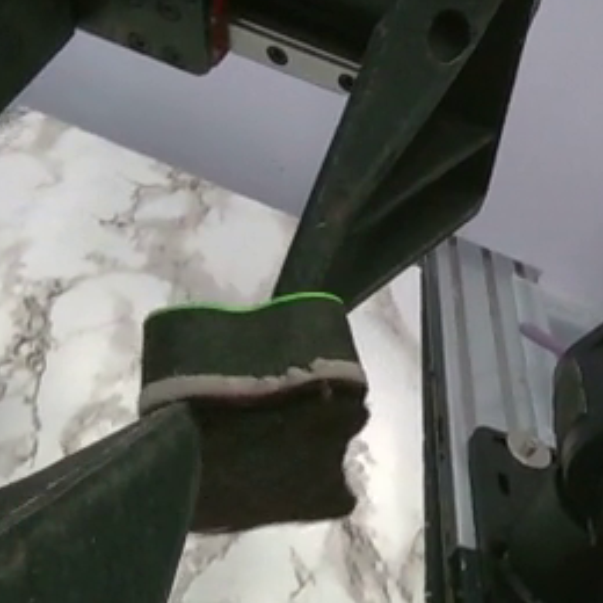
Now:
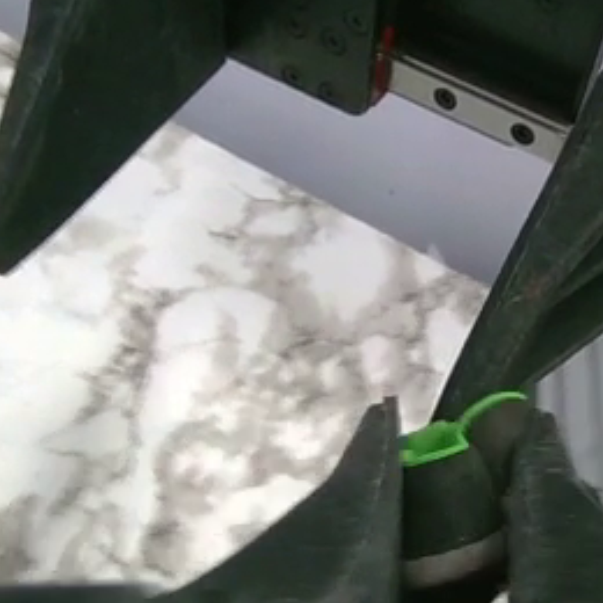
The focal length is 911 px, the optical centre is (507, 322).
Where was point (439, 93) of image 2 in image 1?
[271, 51]
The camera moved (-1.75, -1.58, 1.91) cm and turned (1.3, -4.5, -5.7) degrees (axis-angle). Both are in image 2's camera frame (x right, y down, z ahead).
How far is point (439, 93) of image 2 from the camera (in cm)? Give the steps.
Same point in image 1: (271, 51)
Lens distortion: small
Corrected for the turn = (271, 51) rotated by (-1.3, 4.5, 5.7) degrees = (373, 59)
Shift in x = 373 − 439 = -66 px
Pixels from centre = 373 − 507 = -134 px
Depth = (focal length × move right − pixels from centre × move ahead) / shift = (911 × (-1.75) − (-134) × 1.91) / (-66) = (-1594.25 − (-255.94)) / (-66) = -1338.31 / (-66) = 20.3 cm
